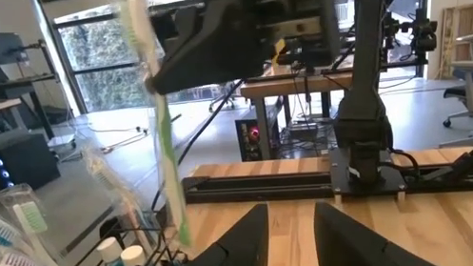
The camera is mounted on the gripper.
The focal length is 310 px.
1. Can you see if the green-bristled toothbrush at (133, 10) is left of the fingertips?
Yes.
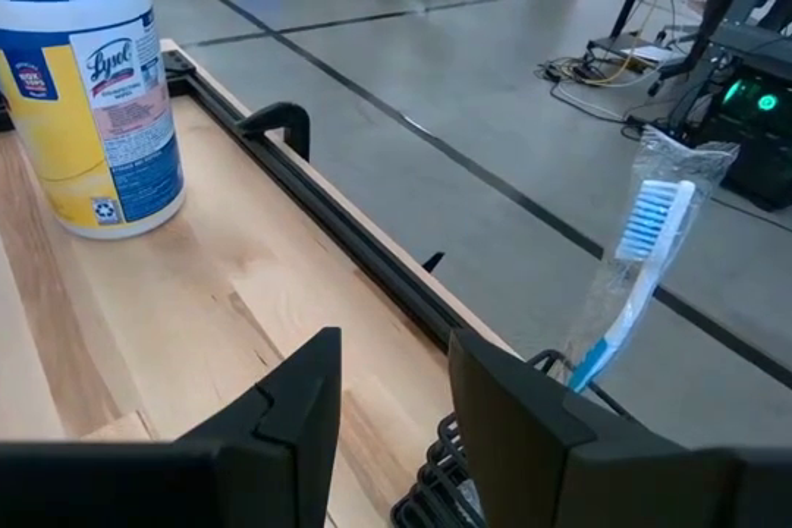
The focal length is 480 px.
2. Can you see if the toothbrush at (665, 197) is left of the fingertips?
No.
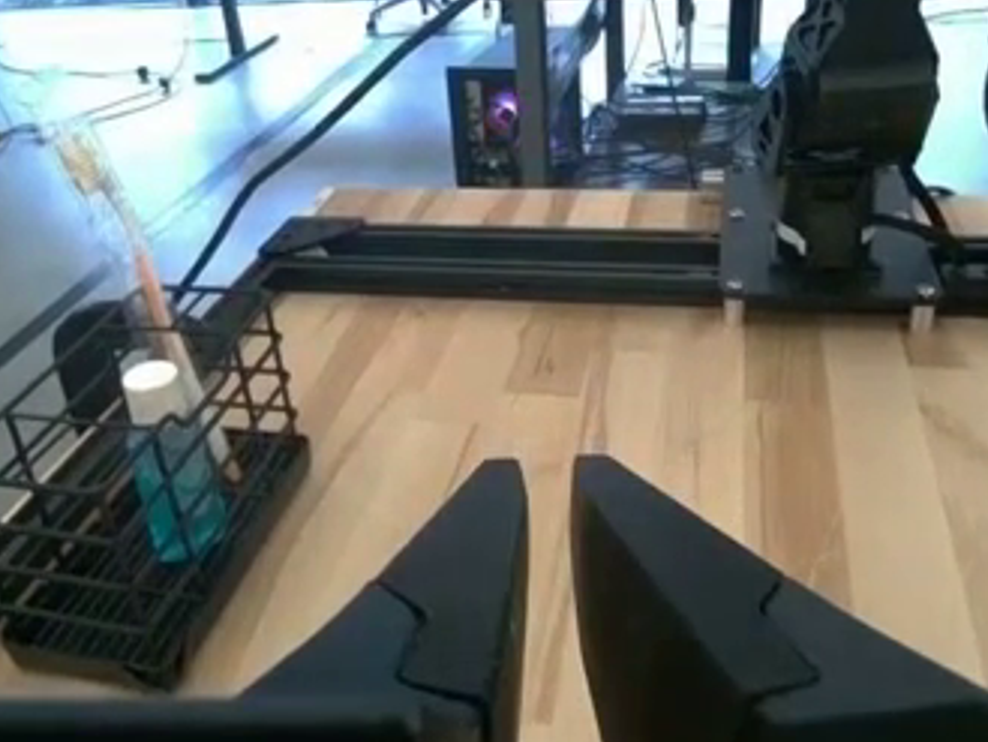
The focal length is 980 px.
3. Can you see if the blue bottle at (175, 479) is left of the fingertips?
Yes.
